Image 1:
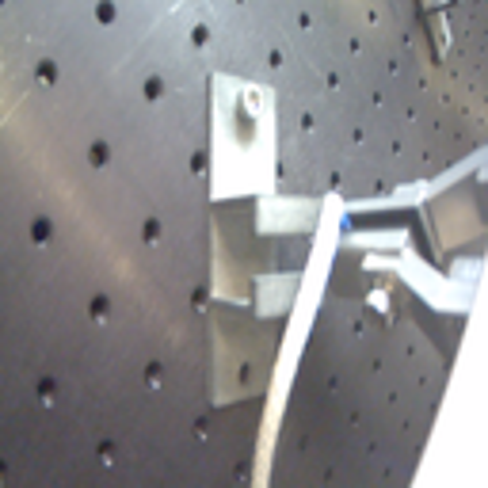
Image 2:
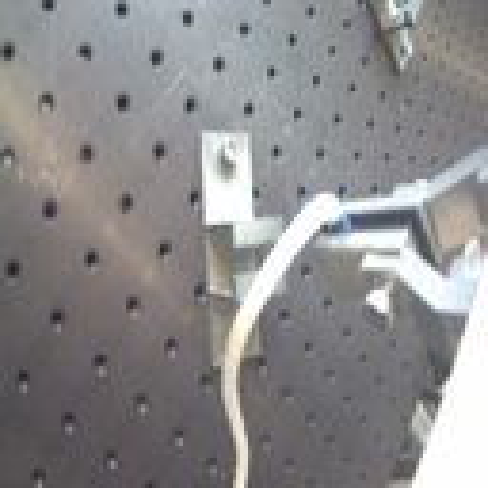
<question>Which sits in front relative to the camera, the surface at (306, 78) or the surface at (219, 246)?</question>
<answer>The surface at (219, 246).</answer>
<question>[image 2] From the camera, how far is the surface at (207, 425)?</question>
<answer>19.0 cm.</answer>
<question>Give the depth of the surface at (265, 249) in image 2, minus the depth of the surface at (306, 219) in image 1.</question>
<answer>8.8 cm.</answer>
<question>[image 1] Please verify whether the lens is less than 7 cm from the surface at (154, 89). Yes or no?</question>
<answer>No.</answer>
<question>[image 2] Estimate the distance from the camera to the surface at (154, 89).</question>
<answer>17.3 cm.</answer>
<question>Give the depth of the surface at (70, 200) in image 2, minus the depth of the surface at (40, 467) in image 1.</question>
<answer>5.4 cm.</answer>
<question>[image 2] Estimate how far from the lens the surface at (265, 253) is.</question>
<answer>20.9 cm.</answer>
